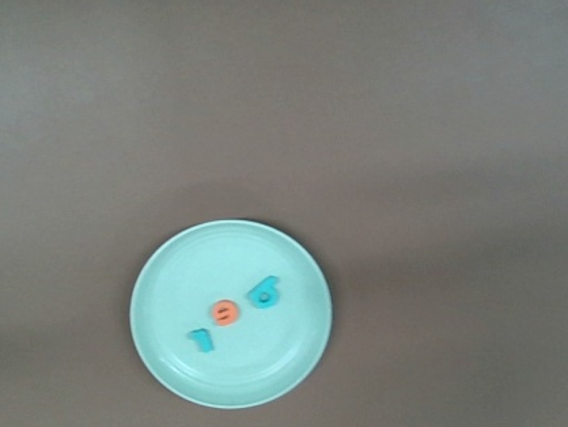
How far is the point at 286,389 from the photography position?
53.4cm

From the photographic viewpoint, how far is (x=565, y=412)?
0.590 metres

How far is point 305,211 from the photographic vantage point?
0.531 metres

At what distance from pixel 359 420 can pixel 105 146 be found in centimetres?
39.7

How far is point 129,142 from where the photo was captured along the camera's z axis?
507 mm

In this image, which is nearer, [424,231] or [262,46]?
[262,46]

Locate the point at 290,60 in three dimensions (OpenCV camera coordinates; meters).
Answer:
(0.005, -0.143, 0.507)

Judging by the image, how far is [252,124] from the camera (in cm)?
51.4

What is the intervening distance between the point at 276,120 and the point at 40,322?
317 millimetres

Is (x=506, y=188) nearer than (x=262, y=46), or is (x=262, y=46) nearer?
(x=262, y=46)

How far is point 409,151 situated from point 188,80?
22.5 centimetres

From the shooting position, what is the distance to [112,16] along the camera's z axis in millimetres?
489

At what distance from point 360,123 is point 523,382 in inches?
13.54

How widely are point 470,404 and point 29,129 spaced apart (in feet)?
1.789

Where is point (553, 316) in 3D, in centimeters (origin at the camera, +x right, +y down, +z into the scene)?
(29.4, 11.2, 57.0)

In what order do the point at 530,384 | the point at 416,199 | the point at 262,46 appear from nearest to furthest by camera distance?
the point at 262,46 < the point at 416,199 < the point at 530,384

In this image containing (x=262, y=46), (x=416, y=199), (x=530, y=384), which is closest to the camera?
(x=262, y=46)

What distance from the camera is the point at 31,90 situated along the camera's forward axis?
1.615ft

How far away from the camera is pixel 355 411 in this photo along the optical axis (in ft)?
1.873

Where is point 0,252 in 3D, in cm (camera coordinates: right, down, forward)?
(-28.2, 3.8, 51.3)

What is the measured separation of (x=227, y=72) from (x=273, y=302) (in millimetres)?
228

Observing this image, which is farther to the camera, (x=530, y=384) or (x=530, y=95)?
(x=530, y=384)

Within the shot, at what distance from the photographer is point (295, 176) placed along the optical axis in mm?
525
